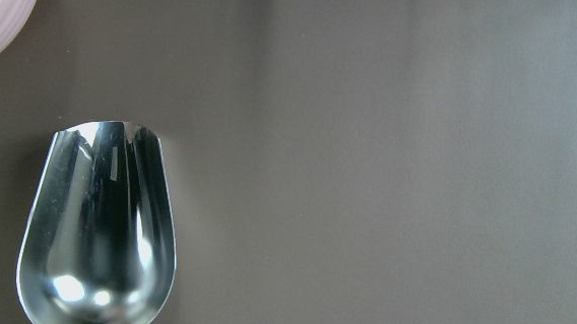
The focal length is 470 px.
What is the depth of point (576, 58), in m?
0.372
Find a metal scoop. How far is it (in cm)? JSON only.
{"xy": [97, 262], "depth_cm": 31.1}
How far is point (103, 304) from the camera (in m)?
0.307
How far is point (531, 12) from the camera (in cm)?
36.9
